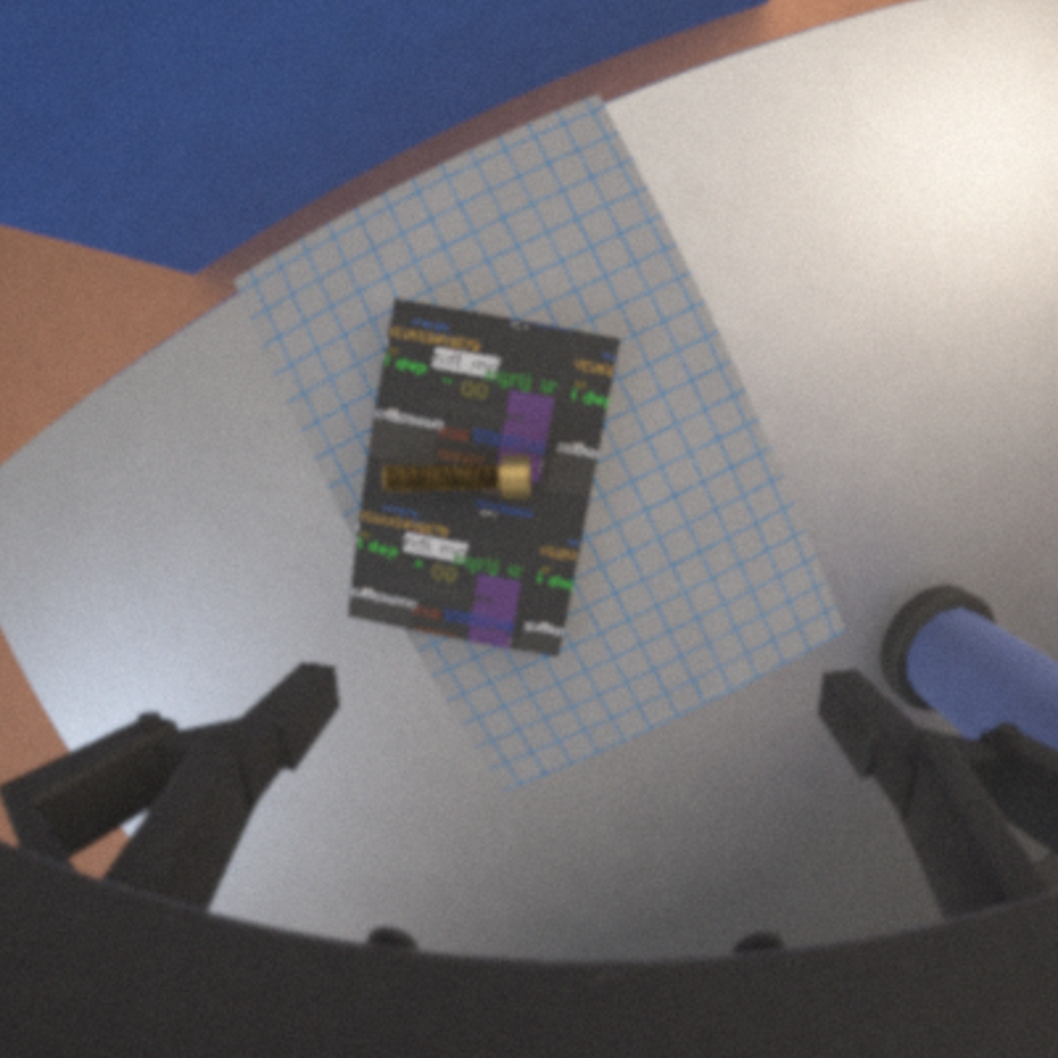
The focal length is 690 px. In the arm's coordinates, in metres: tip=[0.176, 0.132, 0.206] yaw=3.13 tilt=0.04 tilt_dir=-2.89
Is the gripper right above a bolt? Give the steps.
Bolt: pixel (463, 476)
Where the gripper would land: (562, 490)
Offset right in the picture ≈ -0.055 m
Offset up in the picture ≈ 0.010 m
Picture right, in the arm's axes = (cos(yaw), sin(yaw)) = (cos(3.13), sin(3.13)) = (-1.000, 0.012)
Picture up, in the arm's axes = (-sin(yaw), cos(yaw)) = (-0.012, -1.000)
Move = offset right × picture right + offset up × picture up = -0.055 × (-1.000, 0.012) + 0.010 × (-0.012, -1.000) = (0.055, -0.011) m
Goal = tip + move = (0.176, 0.132) + (0.055, -0.011) = (0.231, 0.121) m
Distance to move = √(0.055² + (-0.011)²) = 0.056 m
Lined up (within 0.02 m)? 0.056 ≥ 0.02, so no
